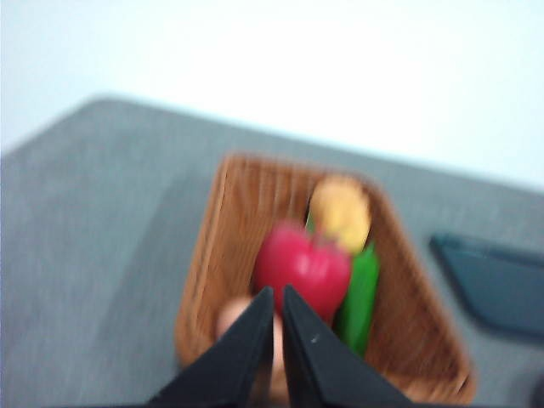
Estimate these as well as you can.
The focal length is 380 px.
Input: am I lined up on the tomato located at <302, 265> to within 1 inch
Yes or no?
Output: no
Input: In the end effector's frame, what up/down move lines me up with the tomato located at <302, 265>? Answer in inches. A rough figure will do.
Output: 3 inches down
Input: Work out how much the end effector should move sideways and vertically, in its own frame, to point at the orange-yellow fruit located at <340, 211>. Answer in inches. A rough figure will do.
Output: 3 inches to the right and 3 inches down
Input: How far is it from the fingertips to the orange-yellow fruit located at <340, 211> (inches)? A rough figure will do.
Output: 12 inches
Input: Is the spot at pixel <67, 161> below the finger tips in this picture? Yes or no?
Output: no
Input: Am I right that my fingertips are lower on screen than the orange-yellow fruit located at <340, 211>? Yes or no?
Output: yes
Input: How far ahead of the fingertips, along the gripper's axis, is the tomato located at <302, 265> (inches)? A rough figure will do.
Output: 6 inches
